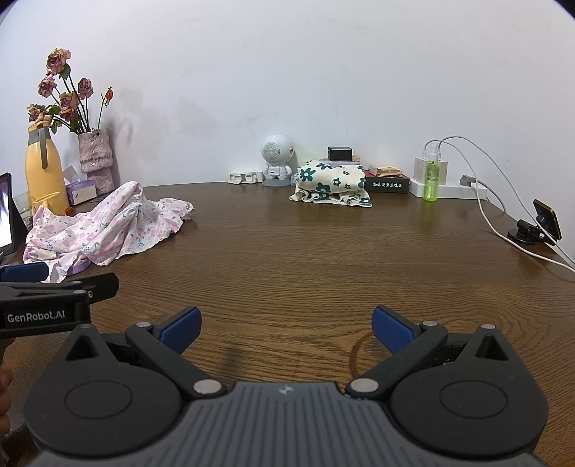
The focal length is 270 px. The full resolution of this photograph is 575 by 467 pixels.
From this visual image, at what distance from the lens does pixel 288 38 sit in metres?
0.574

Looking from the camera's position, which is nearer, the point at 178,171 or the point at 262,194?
the point at 262,194

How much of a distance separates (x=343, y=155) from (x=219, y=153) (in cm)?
36.6

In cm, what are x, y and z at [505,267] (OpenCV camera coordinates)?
(28.7, 3.1, 26.8)

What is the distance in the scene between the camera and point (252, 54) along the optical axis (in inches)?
24.01

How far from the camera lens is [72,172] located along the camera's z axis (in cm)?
69.3

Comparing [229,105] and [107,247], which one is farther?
[229,105]

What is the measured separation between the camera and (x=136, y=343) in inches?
2.74

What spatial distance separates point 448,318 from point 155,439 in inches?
9.45

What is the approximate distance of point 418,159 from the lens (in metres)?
0.553

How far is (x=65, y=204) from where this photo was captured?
2.052 ft

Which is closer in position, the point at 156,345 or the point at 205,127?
the point at 156,345

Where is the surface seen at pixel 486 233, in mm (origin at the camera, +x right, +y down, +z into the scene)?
(337, -18, 365)

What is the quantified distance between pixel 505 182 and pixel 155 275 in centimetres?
88.8

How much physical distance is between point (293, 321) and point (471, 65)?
2.636 ft

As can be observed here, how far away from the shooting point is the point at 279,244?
356mm

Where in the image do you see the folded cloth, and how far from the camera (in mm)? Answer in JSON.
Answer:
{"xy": [332, 182], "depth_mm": 493}

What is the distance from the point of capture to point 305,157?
0.704m

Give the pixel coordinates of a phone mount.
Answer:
(549, 222)
